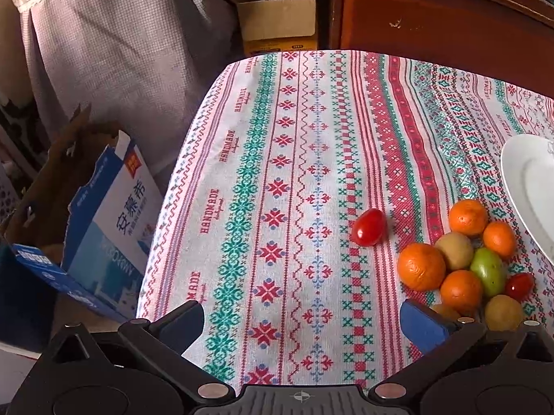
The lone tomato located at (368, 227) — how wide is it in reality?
2.2 cm.
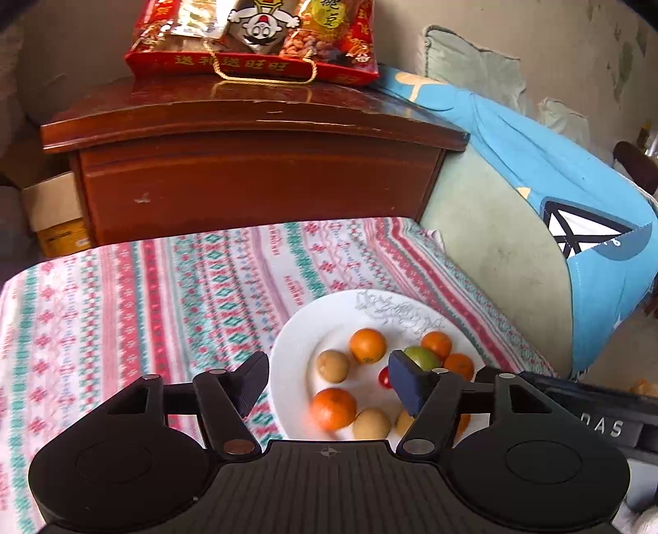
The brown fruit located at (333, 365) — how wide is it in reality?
2.7 cm.
